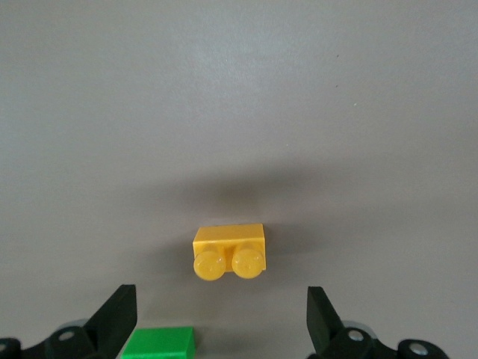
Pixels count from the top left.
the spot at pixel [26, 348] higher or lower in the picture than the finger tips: lower
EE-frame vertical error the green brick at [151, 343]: down by 11.0 centimeters
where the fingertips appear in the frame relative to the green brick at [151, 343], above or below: above
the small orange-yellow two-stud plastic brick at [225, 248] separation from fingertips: 8.9 centimeters
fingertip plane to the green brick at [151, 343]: 11.6 centimeters
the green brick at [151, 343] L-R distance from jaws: left by 8.0 centimeters
